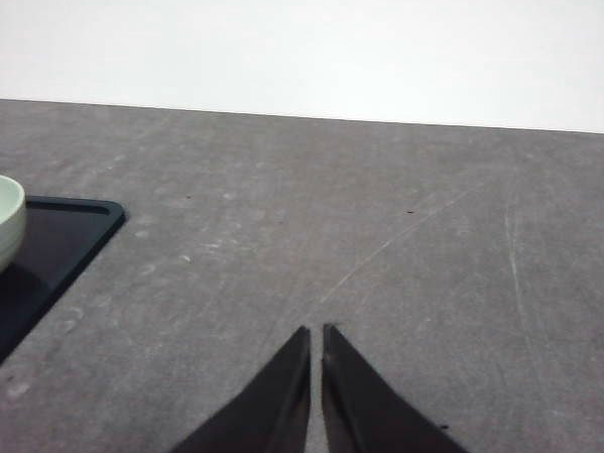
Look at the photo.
Q1. Which is the far one, the surface at x=147, y=342 or the surface at x=303, y=153?
A: the surface at x=147, y=342
B: the surface at x=303, y=153
A1. B

Q2. Out of the surface at x=73, y=228 and the surface at x=587, y=177, which one is the farther away?
A: the surface at x=73, y=228
B: the surface at x=587, y=177
A2. B

Q3. Next, the distance between the surface at x=566, y=110 and the surface at x=530, y=254.
A: 86.3 cm
B: 39.8 cm
A3. B

Q4. depth of the surface at x=294, y=138
A: 63.1 cm
B: 40.6 cm
C: 98.0 cm
A4. A

Q5. Need depth of the surface at x=530, y=254 from the camera.
A: 27.2 cm
B: 57.0 cm
C: 39.4 cm
A5. C

Q6. What is the depth value of the surface at x=566, y=110?
A: 67.7 cm
B: 123.3 cm
A6. A

